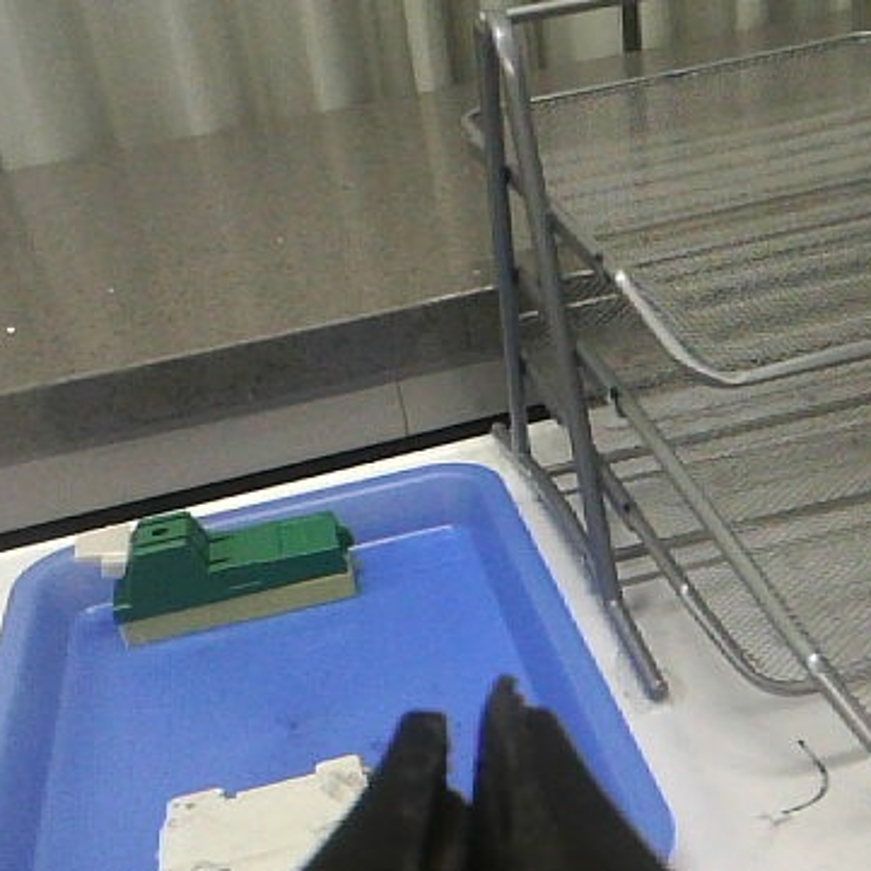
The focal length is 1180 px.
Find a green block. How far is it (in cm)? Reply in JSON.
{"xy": [194, 577], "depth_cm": 58.7}
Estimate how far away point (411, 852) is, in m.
0.09
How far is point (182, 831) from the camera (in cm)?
42.6
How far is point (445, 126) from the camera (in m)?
1.08
